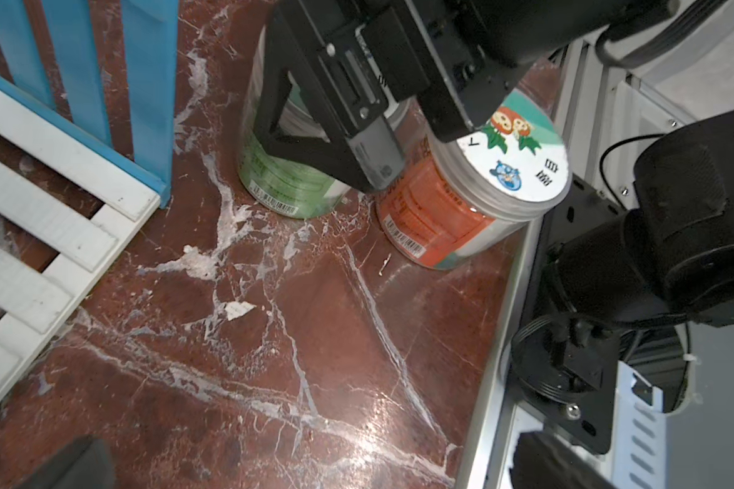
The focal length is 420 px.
left or right of the gripper, the seed container at pixel (284, 176)? -> Left.
Say the depth of the seed container at pixel (284, 176). -> 0.231 m.
